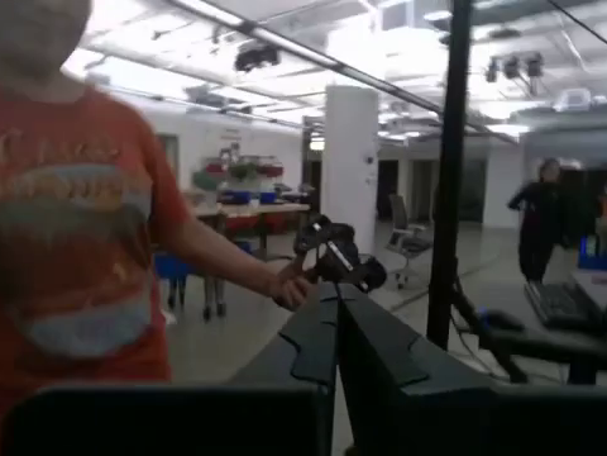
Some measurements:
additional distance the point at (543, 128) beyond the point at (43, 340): 410.2 cm
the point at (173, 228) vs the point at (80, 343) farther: the point at (173, 228)
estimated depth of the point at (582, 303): 120.3 cm
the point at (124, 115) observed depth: 61.6 cm
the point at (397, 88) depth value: 488.6 cm
